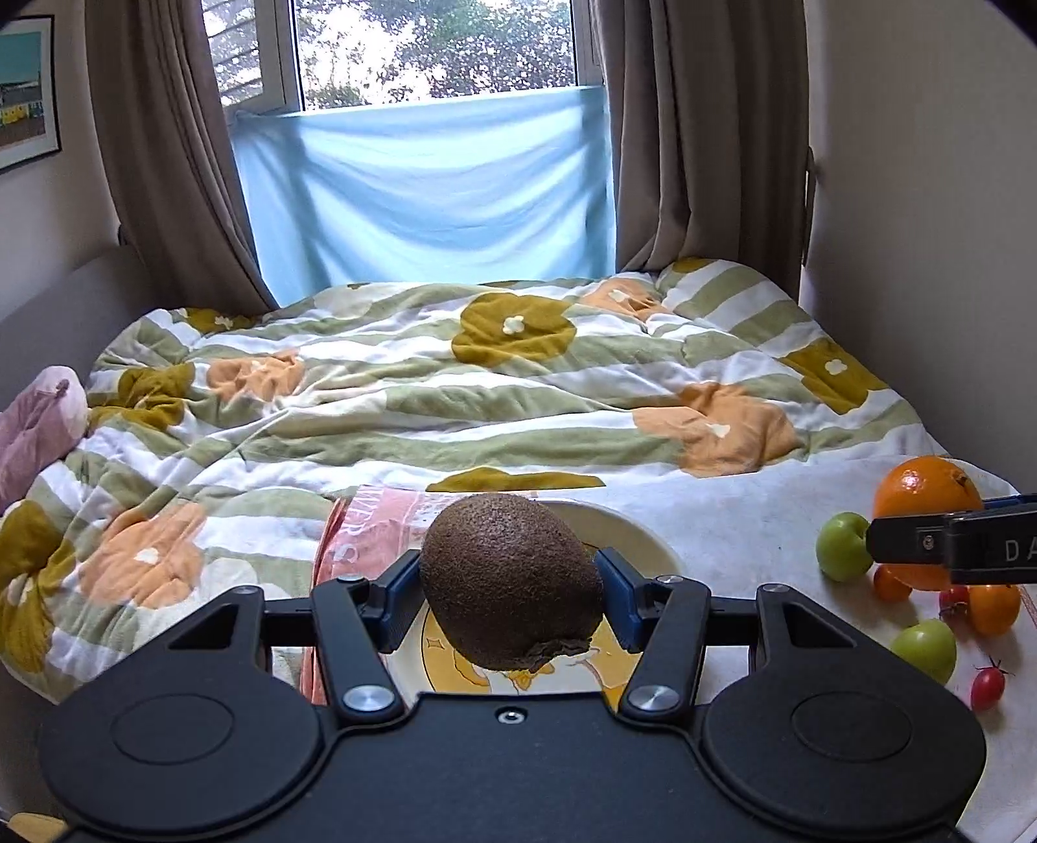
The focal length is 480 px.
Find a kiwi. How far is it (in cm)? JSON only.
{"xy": [512, 587], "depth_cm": 11.7}
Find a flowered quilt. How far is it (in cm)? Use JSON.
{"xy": [228, 434], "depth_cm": 85.0}
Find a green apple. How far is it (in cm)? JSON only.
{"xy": [840, 548], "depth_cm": 29.2}
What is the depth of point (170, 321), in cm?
105.2
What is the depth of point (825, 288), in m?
1.181
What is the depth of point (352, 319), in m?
1.156
